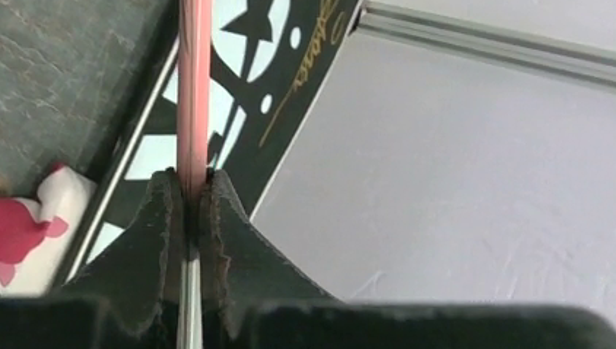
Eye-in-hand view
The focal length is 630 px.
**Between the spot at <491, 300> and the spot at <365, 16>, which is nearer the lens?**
the spot at <491, 300>

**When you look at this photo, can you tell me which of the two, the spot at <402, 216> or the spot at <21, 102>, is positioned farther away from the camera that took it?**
the spot at <402, 216>

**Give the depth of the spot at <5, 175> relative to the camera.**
about 34.9 cm

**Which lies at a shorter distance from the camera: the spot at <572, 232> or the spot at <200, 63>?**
the spot at <200, 63>

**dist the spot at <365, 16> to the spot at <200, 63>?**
about 66.8 cm

